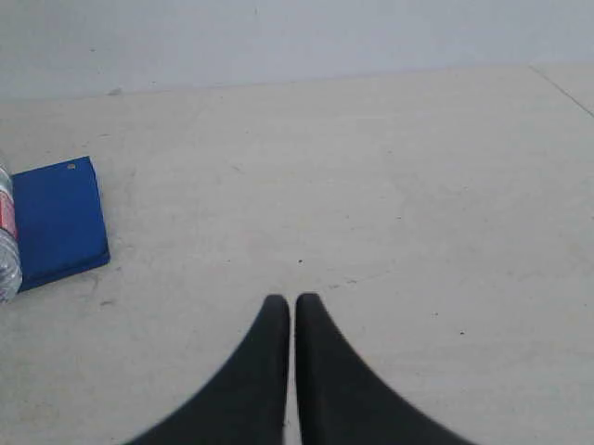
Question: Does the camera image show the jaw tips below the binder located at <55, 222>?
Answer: yes

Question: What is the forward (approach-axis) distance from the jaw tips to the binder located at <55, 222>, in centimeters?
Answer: 27.8 centimeters

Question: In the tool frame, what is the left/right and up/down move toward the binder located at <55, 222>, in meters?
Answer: 0.209 meters to the left and 0.087 meters down

